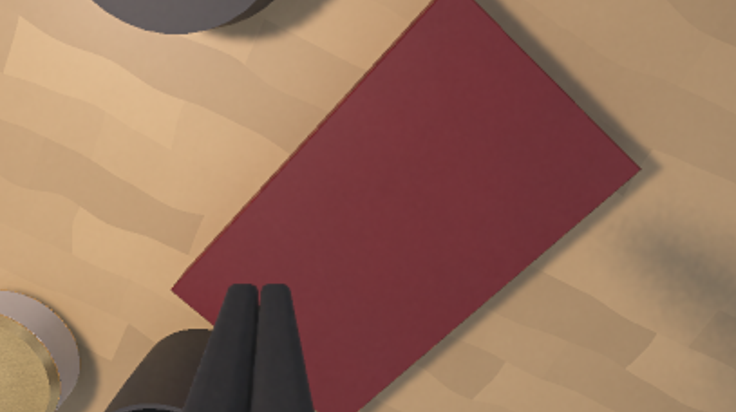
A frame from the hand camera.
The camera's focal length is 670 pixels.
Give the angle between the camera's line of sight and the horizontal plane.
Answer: 72 deg
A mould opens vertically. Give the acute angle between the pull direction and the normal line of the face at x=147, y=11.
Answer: 0 deg
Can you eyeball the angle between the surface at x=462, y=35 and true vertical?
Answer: 90 deg
